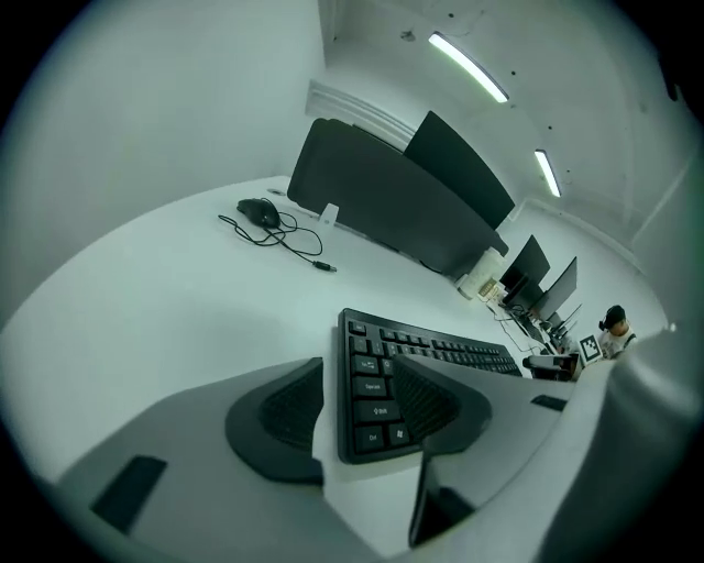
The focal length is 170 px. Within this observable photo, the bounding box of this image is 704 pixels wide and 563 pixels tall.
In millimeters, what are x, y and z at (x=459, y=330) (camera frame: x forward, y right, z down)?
(321, 229, 119)

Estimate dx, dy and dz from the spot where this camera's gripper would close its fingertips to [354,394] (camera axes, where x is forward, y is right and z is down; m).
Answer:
(0.003, -0.008, 0.038)

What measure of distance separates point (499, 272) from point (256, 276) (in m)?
0.672

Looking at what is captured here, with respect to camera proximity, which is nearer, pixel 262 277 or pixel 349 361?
pixel 349 361

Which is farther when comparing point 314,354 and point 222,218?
point 222,218

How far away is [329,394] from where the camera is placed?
122mm

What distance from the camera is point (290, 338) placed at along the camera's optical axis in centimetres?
14.9

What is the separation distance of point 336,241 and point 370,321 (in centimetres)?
24.9

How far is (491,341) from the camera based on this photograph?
1.189 feet

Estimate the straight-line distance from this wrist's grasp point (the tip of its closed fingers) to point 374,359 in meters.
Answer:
0.046

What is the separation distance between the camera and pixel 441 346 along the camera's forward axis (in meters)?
0.157

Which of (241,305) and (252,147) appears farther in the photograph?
(252,147)

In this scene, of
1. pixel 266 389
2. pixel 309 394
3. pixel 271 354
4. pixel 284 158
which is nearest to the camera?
pixel 266 389

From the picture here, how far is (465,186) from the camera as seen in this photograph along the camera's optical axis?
536 millimetres

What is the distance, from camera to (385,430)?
0.109 m

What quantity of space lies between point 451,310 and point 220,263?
1.561 ft

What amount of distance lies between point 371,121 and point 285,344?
355.2 centimetres

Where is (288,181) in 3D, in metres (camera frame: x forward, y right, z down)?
(0.741, -0.329, -0.474)

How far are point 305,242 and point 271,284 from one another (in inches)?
5.66

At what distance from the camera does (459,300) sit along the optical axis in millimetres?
481

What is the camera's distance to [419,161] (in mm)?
480

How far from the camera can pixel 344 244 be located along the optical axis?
0.394 meters

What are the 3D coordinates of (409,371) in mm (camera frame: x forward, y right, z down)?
(73, 27, 46)

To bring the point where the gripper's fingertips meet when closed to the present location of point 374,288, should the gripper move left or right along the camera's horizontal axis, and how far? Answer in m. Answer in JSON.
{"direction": "right", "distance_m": 0.028}

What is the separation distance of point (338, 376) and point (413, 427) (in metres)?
0.076

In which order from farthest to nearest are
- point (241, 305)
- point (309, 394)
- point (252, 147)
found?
1. point (252, 147)
2. point (241, 305)
3. point (309, 394)

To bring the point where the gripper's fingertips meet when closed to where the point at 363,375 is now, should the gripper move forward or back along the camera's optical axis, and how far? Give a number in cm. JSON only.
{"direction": "forward", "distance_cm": 2.0}
